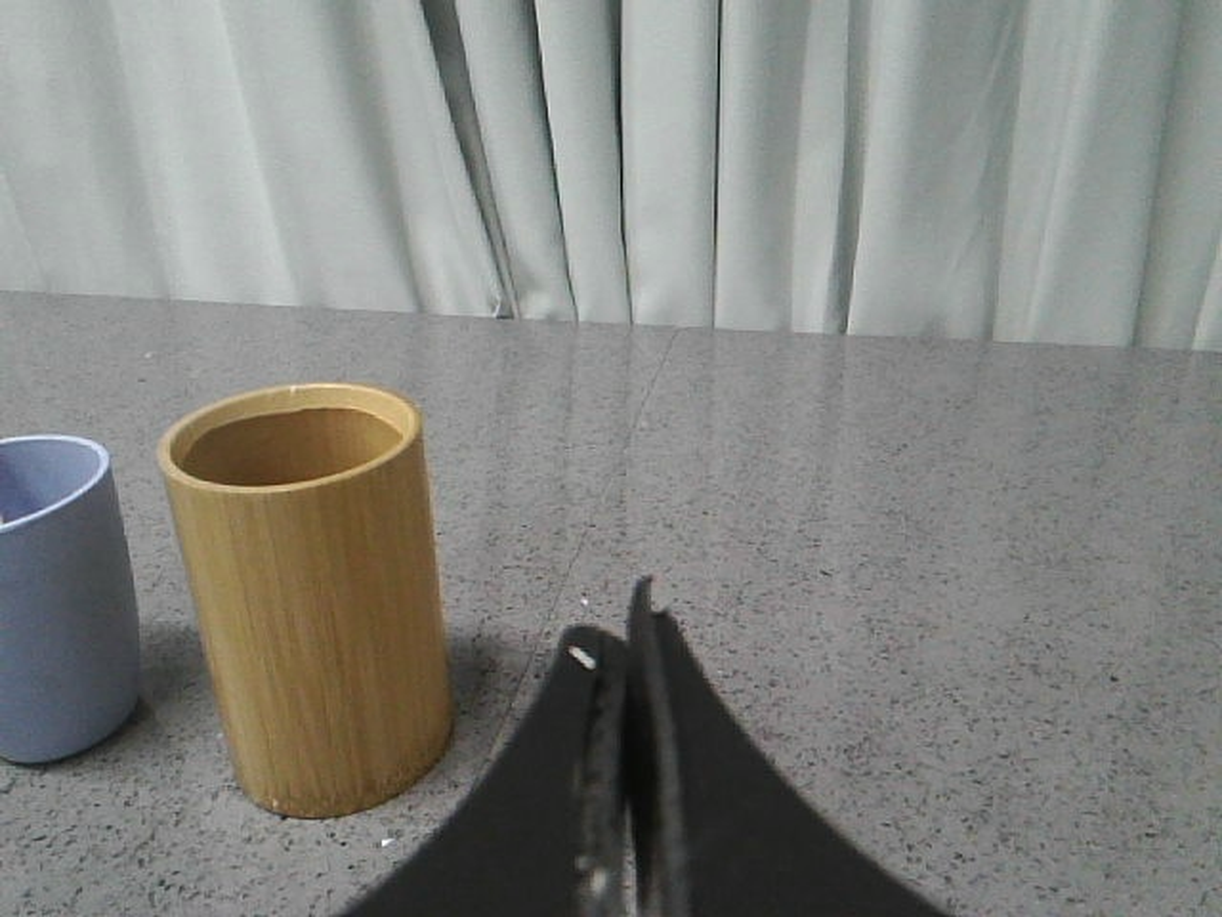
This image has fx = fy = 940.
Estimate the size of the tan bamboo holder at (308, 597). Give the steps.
True size ~ 15.1 cm
Edges: (277, 388), (378, 802)
Size in pixels = sqrt((378 - 277)**2 + (802 - 388)**2) = 426 px
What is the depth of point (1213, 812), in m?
0.32
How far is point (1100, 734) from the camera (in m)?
0.36
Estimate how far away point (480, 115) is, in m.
0.76
